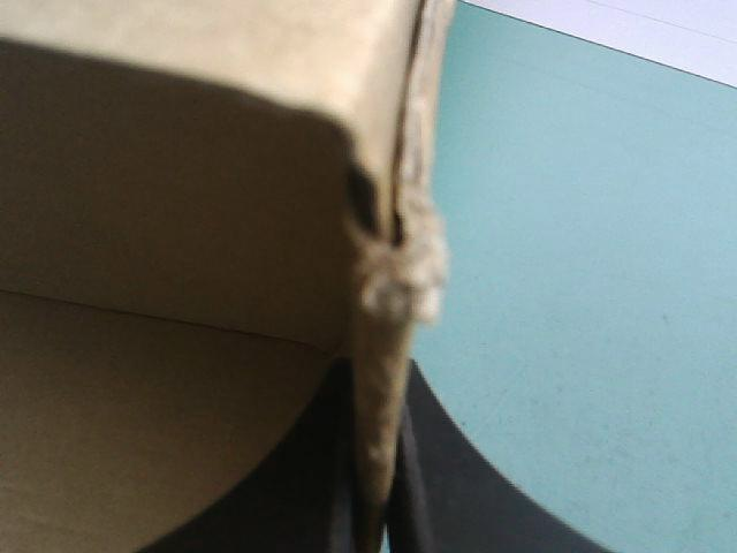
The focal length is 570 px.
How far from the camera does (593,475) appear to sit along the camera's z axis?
0.755ft

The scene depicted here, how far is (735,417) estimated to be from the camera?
0.25 meters

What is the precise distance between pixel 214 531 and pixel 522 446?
19.7 cm

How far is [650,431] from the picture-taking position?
0.798 ft

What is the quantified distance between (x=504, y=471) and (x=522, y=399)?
1.28 inches

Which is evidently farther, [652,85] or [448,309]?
[652,85]

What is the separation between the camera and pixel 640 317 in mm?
277

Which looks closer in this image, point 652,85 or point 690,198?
point 690,198

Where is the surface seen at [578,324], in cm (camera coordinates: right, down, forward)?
(10.0, 3.5, 27.1)

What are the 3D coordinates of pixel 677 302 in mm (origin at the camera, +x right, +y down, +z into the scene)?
(154, 26, 284)

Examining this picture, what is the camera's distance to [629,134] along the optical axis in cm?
35.5

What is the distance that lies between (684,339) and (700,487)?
69 millimetres

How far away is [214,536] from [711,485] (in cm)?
24.0

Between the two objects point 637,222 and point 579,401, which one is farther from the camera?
point 637,222

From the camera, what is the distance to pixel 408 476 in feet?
0.25

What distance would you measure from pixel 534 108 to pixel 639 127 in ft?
0.22

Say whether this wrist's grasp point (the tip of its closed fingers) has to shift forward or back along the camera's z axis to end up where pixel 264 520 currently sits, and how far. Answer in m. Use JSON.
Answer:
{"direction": "back", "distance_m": 0.058}

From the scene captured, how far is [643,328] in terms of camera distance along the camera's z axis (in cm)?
27.3

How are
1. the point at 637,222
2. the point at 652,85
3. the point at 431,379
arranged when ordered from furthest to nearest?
1. the point at 652,85
2. the point at 637,222
3. the point at 431,379

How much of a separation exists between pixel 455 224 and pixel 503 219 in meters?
0.03

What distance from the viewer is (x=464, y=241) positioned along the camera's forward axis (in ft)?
0.96

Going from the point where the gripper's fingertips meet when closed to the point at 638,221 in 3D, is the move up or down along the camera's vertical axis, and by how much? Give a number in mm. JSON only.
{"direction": "up", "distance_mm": 47}

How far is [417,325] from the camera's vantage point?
0.772 ft

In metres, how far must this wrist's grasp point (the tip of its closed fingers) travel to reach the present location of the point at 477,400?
0.13

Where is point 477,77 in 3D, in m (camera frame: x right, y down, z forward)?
(0.073, -0.113, 0.376)

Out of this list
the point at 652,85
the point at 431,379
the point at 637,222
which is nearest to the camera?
the point at 431,379

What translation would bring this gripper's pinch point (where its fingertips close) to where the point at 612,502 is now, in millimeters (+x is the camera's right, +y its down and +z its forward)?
(94, 67, 102)
